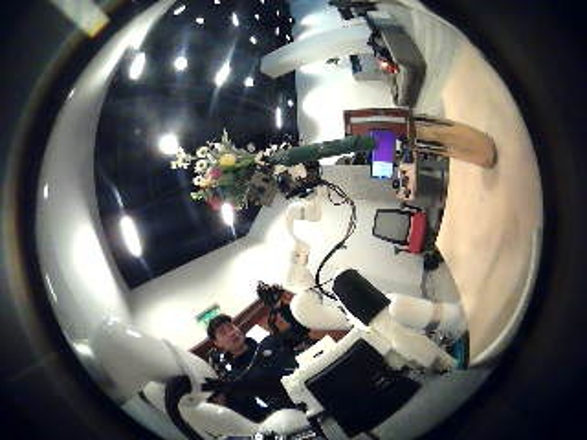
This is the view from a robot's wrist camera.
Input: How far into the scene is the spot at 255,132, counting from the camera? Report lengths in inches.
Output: 121.5 inches
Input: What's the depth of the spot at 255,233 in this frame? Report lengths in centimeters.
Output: 321.1 centimeters
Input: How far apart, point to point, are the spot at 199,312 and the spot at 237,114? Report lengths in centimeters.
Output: 368.0 centimeters
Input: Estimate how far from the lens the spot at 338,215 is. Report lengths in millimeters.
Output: 2542 millimeters
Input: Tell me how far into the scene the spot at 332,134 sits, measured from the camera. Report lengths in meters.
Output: 3.771 meters
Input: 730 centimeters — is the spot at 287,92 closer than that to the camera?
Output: yep
